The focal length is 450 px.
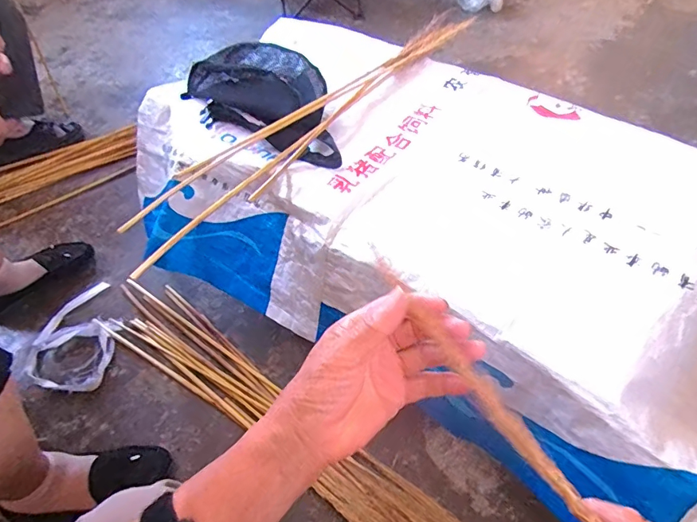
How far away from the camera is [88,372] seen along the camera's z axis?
84.4cm

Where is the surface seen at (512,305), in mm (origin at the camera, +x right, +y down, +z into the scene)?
(194, 53, 534)

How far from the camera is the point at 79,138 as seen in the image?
4.283ft

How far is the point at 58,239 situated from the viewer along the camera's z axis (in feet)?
3.63

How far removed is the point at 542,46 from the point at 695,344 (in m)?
1.15

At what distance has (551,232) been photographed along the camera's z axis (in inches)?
23.43

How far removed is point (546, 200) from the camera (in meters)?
0.63

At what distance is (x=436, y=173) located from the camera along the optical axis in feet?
2.22

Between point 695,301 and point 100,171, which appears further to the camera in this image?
point 100,171

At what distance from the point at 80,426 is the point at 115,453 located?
0.415 ft

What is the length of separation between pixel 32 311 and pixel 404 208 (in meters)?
0.87

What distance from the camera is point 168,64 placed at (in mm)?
1505

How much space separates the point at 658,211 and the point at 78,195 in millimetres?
1242

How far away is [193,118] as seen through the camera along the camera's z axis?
0.81 metres

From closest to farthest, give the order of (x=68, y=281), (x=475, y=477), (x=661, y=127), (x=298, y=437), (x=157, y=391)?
(x=298, y=437) < (x=475, y=477) < (x=157, y=391) < (x=68, y=281) < (x=661, y=127)

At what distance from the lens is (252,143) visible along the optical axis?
696 millimetres

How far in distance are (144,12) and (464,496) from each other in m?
1.76

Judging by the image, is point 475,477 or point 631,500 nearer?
point 631,500

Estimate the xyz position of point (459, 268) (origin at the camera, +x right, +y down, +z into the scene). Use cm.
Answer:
(14.0, 1.0, 57.3)

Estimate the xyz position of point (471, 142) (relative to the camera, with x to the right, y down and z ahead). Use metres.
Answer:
(0.193, -0.186, 0.712)

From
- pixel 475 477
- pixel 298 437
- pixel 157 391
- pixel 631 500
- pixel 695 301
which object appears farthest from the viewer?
pixel 157 391

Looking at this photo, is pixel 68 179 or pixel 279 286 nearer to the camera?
pixel 279 286

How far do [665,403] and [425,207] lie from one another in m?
0.36
